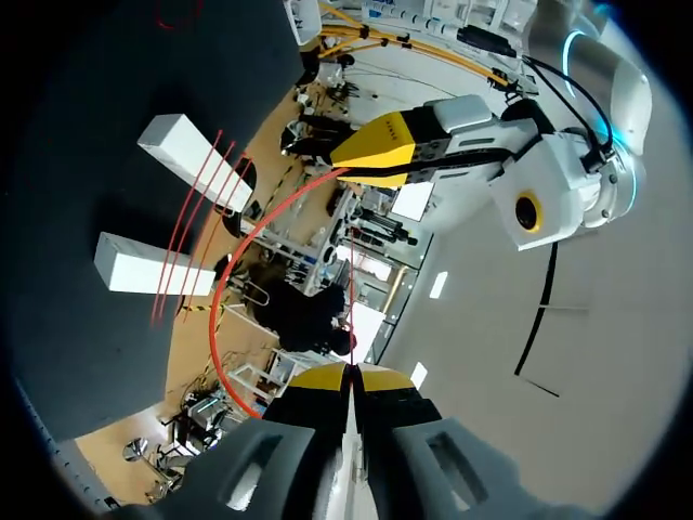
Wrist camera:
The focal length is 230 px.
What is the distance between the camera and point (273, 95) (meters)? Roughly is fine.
~0.5 metres

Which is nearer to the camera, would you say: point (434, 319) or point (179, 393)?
point (179, 393)

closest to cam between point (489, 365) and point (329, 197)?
point (489, 365)

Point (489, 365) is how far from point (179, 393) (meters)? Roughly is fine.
~3.1 metres

